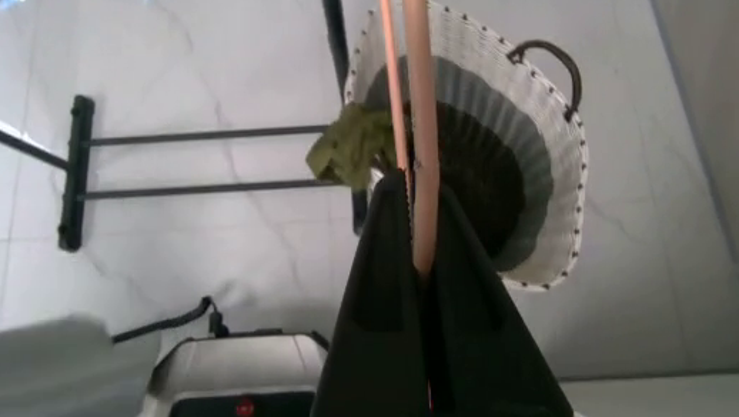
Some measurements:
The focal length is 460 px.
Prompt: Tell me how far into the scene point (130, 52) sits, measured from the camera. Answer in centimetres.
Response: 126.6

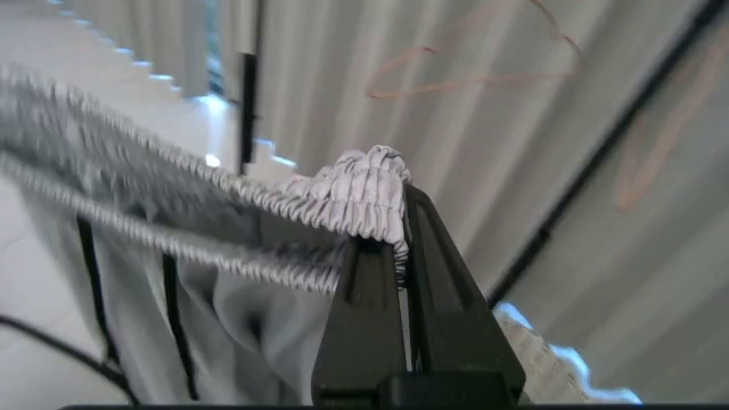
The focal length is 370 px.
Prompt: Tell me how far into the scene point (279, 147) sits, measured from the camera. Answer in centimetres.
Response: 187.0

